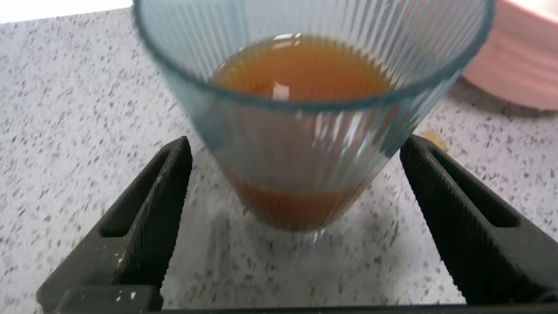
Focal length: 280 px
So how far away from us is the cup at (x=304, y=131) in this picture, in inches?
approx. 2.1 in

So how far away from us is the spot at (x=152, y=102) in this picture, in inches?
approx. 7.6 in

So how far away from us is the spot at (x=91, y=78) in this picture, in inches?
approx. 8.2 in

So how far away from us is the spot at (x=524, y=208) in this picture, in inches?
approx. 5.8 in

So how far away from us is the spot at (x=52, y=88) in this picture, in inches?
approx. 8.0 in

So how far away from us is the spot at (x=550, y=83) in this picture, in inches?
approx. 5.2 in

Depth estimate for the spot at (x=427, y=167), please. Give it in inches.
approx. 3.9 in

